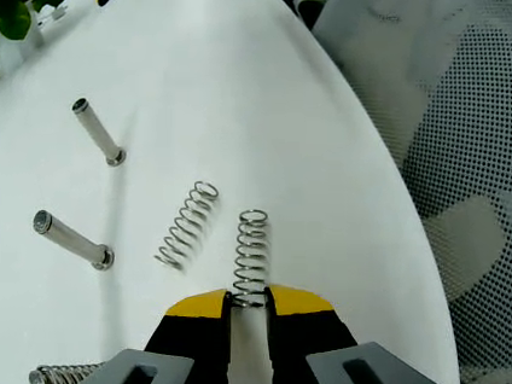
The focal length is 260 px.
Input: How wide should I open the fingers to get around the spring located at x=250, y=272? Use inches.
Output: 0.6 inches
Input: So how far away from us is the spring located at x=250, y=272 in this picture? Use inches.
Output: 5.1 inches
